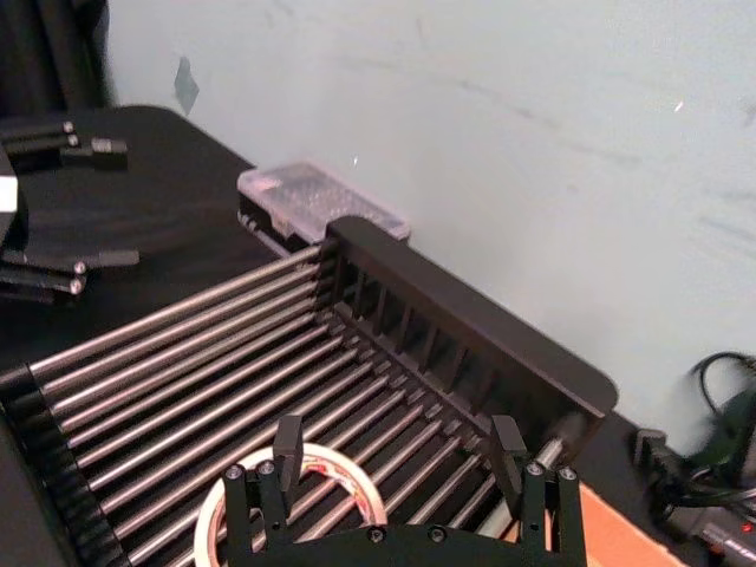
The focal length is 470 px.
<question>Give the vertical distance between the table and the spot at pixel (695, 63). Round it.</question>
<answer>Its height is 23 centimeters.</answer>
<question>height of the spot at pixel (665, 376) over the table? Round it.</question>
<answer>It's 5 centimeters up.</answer>
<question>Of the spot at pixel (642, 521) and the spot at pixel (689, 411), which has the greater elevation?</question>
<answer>It's the spot at pixel (689, 411).</answer>
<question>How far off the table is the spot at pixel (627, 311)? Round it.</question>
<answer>It's 8 centimeters up.</answer>
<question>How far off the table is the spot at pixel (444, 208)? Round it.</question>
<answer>Its height is 8 centimeters.</answer>
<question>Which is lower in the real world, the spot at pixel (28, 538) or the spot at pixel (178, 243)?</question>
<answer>The spot at pixel (178, 243) is lower.</answer>
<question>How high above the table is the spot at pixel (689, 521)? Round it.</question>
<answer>Its height is 2 centimeters.</answer>
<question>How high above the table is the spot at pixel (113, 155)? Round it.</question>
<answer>It's 14 centimeters up.</answer>
